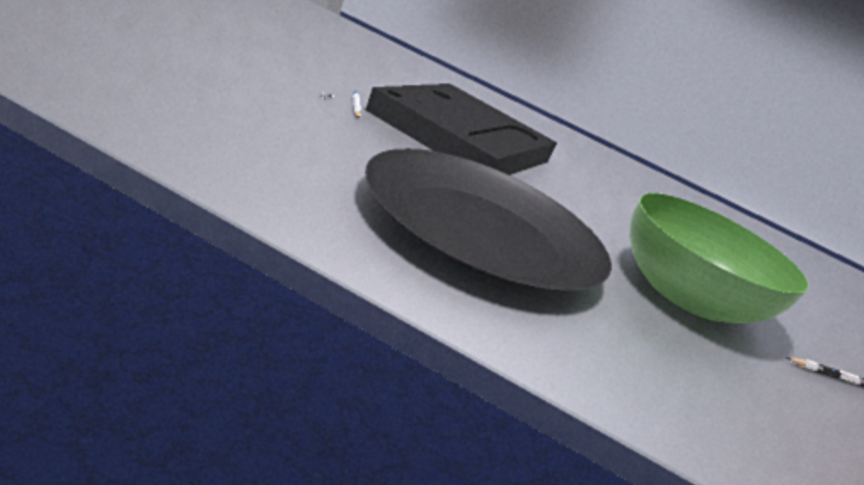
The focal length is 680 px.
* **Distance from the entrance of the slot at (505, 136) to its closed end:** 6 mm
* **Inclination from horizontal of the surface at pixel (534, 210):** 22 degrees
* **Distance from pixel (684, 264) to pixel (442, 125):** 350 mm
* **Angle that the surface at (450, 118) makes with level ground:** 0 degrees
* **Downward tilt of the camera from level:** 25 degrees
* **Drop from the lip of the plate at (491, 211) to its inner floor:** 22 mm
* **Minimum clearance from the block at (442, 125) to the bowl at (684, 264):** 172 mm
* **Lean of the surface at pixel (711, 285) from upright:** 11 degrees
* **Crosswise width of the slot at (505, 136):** 48 mm
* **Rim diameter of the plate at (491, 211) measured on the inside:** 267 mm
